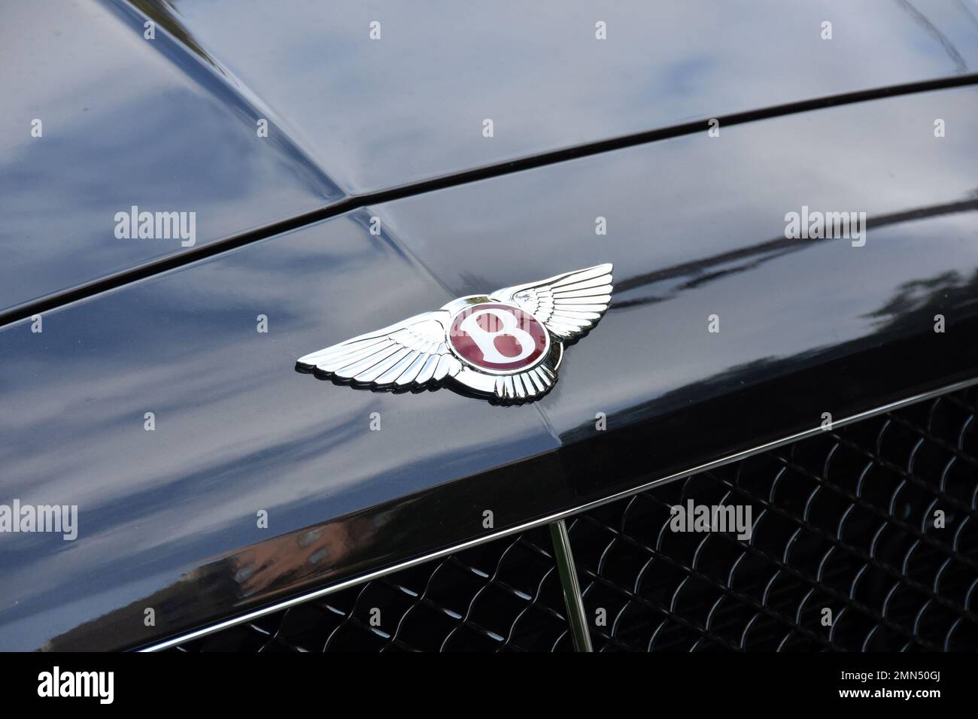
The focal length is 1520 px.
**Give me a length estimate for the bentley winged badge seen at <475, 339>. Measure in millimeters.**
Probably 203 millimeters.

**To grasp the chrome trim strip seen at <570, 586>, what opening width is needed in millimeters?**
Around 12 millimeters, I'd say.

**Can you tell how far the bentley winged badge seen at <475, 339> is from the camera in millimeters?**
That's 977 millimeters.

